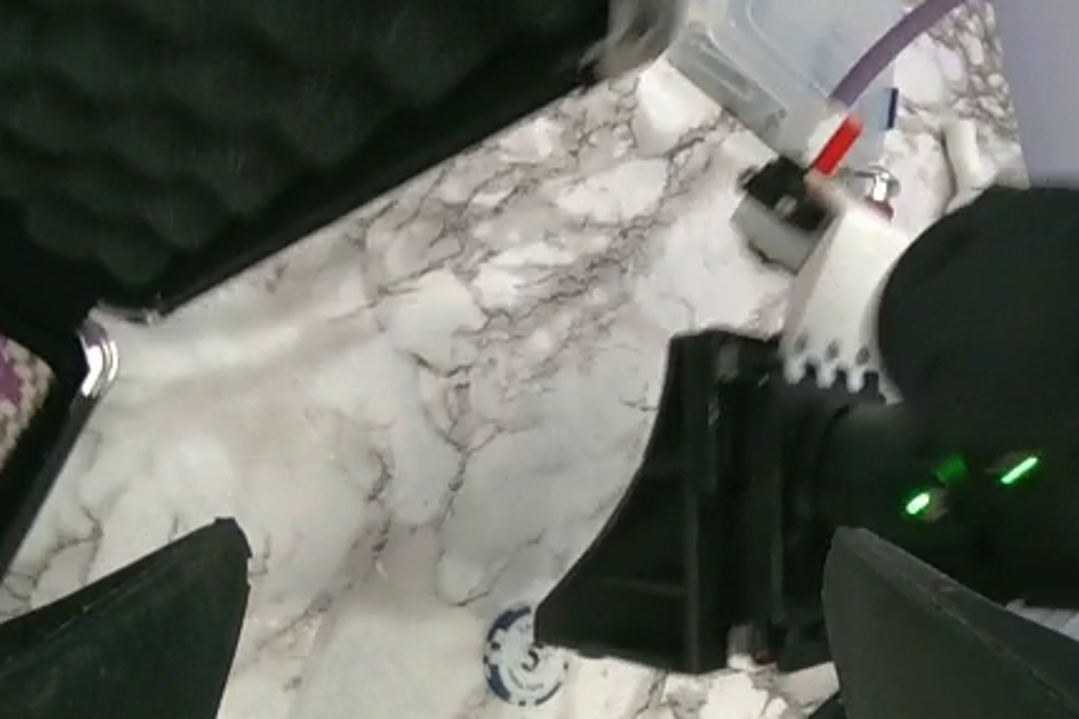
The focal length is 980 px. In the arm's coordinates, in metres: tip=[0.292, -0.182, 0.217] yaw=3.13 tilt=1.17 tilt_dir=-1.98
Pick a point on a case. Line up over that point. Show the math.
Case: at (93, 61)
Spot straight below the gripper: (107, 561)
Error right in the image ~ -0.048 m
Error up in the image ~ 0.093 m
Image right, in the arm's axes = (cos(yaw), sin(yaw)) = (cos(3.13), sin(3.13)) = (-1.000, 0.012)
Image up, in the arm's axes = (-sin(yaw), cos(yaw)) = (-0.012, -1.000)
Move = error right * image right + error up * image up = -0.048 * (-1.000, 0.012) + 0.093 * (-0.012, -1.000) = (0.047, -0.094) m
Target = tip + move = (0.292, -0.182) + (0.047, -0.094) = (0.339, -0.276) m
Length of the move = sqrt(0.047**2 + (-0.094)**2) = 0.105 m
Already lined up (within 0.02 m)? 0.105 >= 0.02, so no
